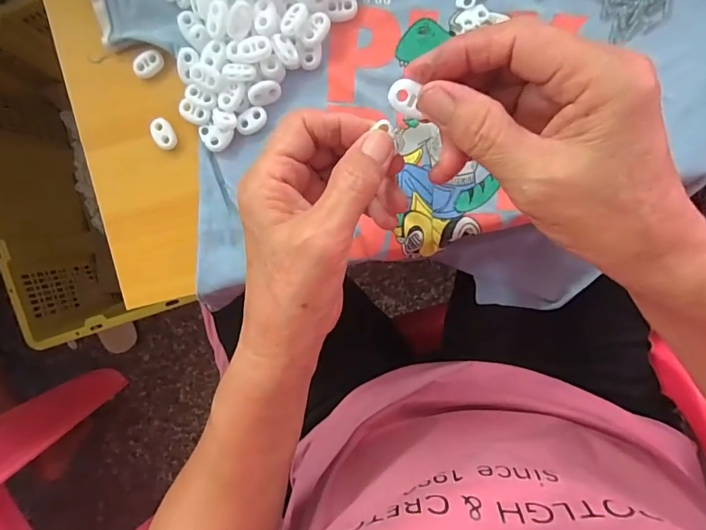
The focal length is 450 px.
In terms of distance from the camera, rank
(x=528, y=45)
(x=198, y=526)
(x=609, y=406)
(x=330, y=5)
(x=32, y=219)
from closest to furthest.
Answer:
1. (x=528, y=45)
2. (x=198, y=526)
3. (x=330, y=5)
4. (x=609, y=406)
5. (x=32, y=219)

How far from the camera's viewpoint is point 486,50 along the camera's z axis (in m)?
0.191

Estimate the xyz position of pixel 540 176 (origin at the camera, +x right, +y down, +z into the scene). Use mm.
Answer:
(75, -36, 189)

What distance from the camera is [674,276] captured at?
0.659ft

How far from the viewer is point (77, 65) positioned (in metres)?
0.301

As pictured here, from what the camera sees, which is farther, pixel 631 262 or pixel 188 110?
pixel 188 110

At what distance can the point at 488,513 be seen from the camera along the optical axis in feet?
0.749

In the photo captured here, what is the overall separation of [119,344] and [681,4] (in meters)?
0.912

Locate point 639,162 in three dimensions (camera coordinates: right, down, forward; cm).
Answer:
(10.8, -3.9, 18.2)

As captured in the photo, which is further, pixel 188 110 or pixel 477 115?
pixel 188 110

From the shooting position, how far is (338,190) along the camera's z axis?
0.206 metres

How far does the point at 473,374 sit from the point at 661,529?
0.586 ft

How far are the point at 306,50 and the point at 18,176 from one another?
1.951 feet

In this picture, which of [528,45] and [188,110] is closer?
[528,45]

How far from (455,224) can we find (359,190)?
0.123 m

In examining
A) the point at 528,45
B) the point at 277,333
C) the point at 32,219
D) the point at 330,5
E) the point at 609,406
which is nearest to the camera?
the point at 528,45

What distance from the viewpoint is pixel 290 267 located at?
0.672ft

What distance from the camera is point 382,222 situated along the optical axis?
0.813ft

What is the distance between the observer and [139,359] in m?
0.872

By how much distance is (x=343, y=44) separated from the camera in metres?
0.302

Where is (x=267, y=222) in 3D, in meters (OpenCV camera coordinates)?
(-0.042, -0.020, 0.211)

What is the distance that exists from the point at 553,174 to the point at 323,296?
0.109 meters

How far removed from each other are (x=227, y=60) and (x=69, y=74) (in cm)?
12.0
